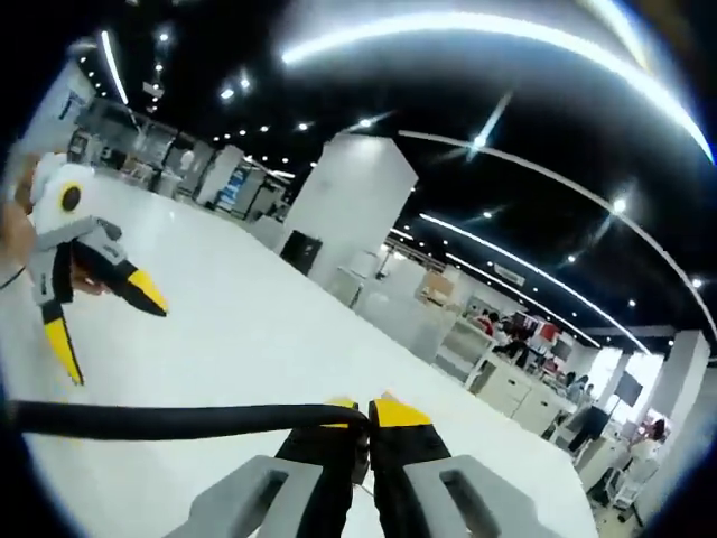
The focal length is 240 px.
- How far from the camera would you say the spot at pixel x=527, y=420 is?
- 4.8 feet or so.
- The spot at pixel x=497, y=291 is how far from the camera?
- Depth: 16.0 feet.
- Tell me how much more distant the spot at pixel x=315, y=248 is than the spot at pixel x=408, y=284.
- Roughly 1.3 feet.
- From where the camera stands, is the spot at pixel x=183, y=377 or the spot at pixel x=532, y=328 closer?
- The spot at pixel x=183, y=377 is closest.
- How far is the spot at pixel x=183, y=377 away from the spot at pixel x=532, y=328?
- Just about 17.0 feet.
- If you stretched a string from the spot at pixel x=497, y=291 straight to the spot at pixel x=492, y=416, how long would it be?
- Roughly 16.8 feet.
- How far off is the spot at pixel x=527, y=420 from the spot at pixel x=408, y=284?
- 5.9 feet or so.
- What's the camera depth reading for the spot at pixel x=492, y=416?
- It's about 1.8 feet away.
